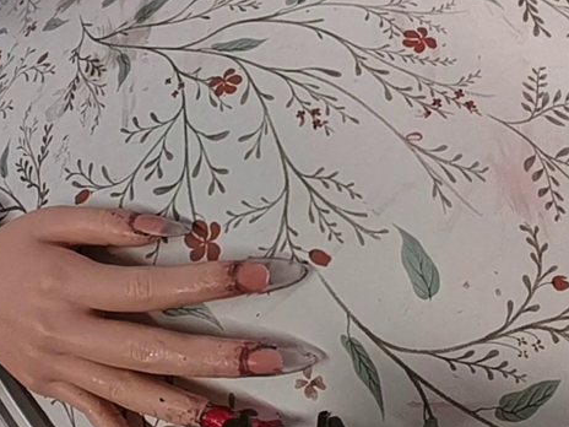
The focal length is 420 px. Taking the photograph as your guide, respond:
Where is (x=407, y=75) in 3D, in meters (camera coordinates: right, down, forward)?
(0.050, -0.056, 0.158)

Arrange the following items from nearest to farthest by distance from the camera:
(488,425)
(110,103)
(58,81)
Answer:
(488,425), (110,103), (58,81)

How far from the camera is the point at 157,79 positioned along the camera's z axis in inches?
7.89

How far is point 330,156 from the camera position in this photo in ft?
0.520

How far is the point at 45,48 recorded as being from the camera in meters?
0.250

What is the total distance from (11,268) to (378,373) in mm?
158

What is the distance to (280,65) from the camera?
0.178 meters

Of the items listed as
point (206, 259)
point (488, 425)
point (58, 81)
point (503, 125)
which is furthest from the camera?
point (58, 81)

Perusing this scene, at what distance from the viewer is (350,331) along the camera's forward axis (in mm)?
138

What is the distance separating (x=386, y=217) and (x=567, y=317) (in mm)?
74

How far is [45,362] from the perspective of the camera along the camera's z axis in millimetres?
146

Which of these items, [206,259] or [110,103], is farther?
[110,103]

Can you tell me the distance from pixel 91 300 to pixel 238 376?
6.3 centimetres

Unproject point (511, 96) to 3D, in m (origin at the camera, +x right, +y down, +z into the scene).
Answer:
(0.088, -0.046, 0.142)

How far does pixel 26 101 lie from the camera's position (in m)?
0.239

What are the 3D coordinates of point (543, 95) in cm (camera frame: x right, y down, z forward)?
(10.1, -4.7, 13.8)

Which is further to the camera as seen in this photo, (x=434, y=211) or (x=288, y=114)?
(x=288, y=114)

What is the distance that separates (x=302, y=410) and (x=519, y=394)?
0.075m

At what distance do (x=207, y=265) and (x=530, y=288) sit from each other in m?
0.111

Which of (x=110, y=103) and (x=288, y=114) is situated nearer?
(x=288, y=114)

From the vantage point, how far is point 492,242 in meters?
0.131

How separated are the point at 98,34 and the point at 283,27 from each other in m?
0.129

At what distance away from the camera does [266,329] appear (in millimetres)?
148
